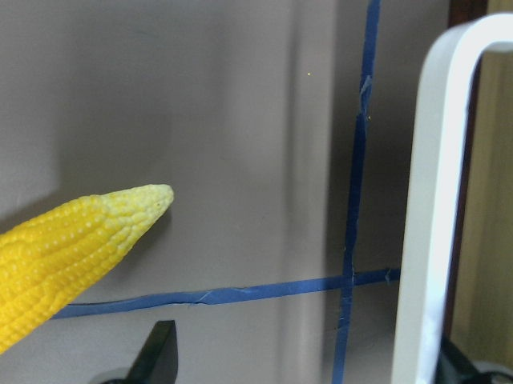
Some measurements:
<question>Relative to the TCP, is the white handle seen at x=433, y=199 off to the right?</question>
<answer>Yes</answer>
